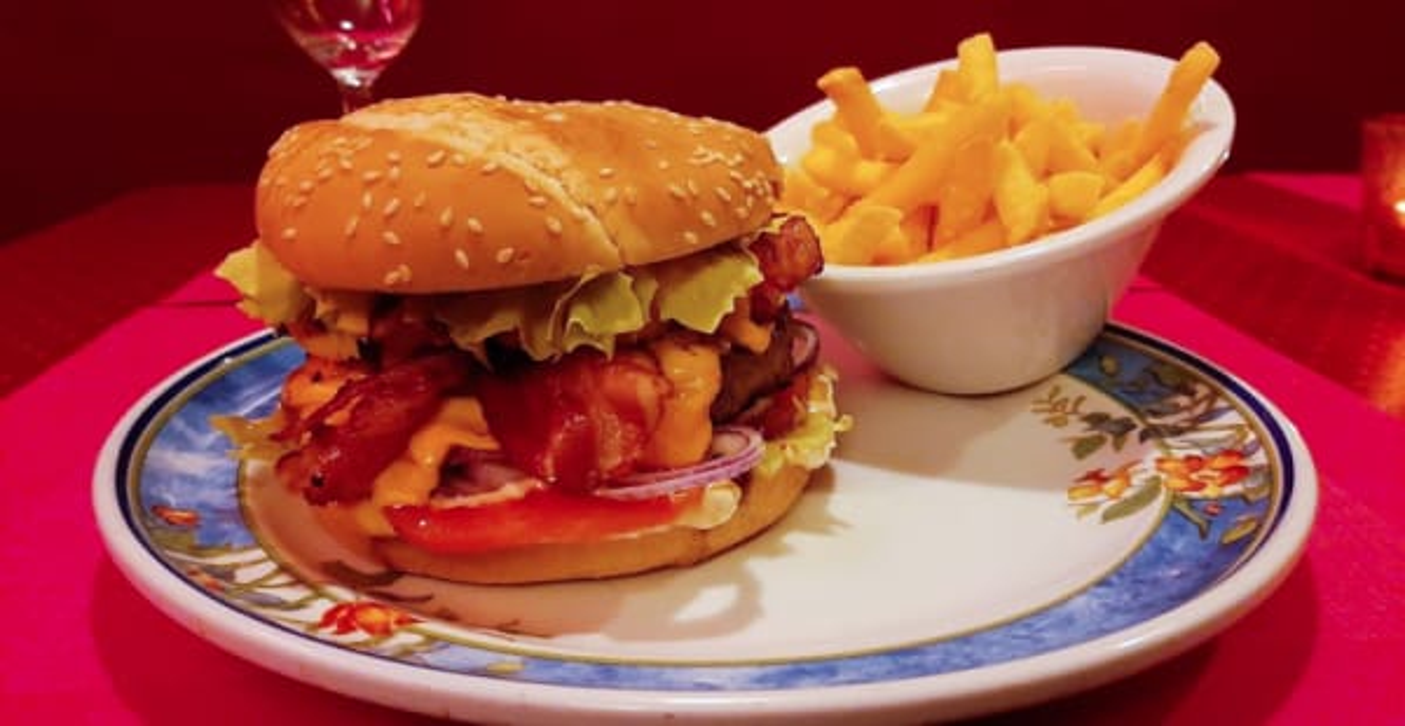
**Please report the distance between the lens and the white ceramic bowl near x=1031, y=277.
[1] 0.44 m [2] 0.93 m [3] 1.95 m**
1

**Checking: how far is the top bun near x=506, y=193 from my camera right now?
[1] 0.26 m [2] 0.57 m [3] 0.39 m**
3

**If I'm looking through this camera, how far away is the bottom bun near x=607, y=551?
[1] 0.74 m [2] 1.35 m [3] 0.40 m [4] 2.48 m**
3

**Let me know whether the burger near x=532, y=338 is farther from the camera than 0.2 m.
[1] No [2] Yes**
2

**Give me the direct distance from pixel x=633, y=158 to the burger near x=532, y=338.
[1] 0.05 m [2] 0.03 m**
1

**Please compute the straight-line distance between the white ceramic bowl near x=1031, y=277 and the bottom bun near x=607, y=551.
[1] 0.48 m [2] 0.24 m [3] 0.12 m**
3

